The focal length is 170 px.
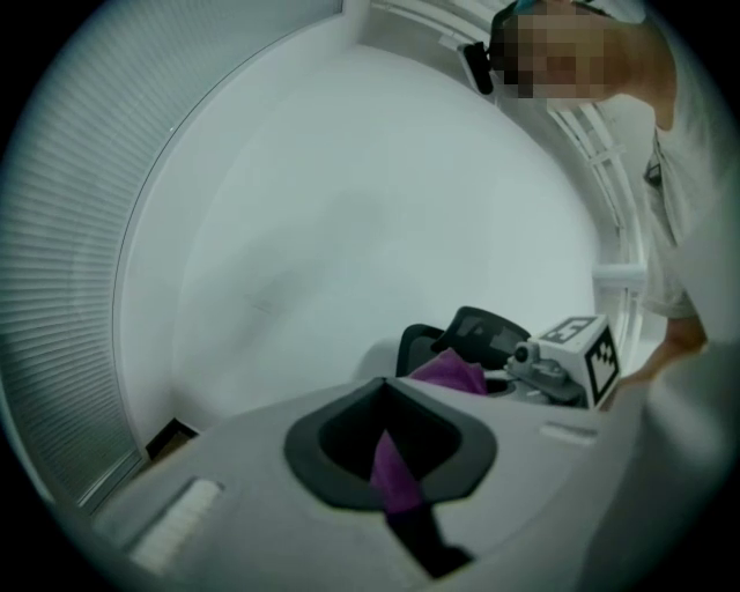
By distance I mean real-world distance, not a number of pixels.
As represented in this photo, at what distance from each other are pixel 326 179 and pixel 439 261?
60.2 cm

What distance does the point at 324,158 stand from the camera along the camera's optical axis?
0.632m

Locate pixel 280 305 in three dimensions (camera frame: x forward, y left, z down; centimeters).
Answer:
(62.3, 38.0, 4.8)

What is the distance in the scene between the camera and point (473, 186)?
2.585 ft

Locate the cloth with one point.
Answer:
(452, 374)

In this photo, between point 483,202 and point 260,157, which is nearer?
point 260,157

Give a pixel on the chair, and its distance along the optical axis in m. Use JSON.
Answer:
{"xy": [487, 337], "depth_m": 0.550}

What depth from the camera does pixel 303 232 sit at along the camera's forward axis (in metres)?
0.632

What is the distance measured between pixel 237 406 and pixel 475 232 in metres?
1.403

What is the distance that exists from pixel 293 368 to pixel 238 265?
1.538 feet

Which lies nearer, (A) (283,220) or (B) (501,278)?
(A) (283,220)

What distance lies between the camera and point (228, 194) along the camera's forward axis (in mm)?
550

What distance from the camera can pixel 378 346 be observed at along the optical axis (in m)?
0.698

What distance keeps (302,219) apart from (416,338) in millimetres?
647

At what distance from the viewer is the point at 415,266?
72.4 cm

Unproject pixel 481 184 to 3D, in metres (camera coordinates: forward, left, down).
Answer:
(0.802, -0.574, -0.611)

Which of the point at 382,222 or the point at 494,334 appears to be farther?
the point at 382,222

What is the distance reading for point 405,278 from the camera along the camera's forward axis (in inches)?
28.18

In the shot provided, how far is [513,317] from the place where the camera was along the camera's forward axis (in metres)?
0.864
